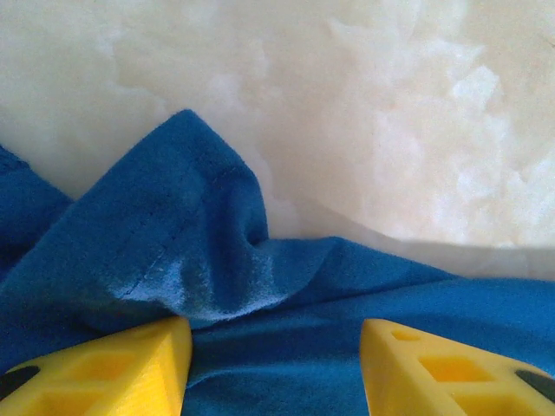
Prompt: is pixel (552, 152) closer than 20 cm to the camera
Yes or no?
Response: yes

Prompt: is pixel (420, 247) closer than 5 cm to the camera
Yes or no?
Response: no

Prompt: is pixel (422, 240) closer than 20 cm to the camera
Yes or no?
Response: yes

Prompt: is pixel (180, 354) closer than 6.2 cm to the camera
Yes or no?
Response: no

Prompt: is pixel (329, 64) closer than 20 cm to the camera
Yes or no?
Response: yes

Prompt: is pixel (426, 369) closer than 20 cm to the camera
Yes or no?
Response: yes

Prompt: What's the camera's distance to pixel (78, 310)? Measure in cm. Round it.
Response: around 7 cm

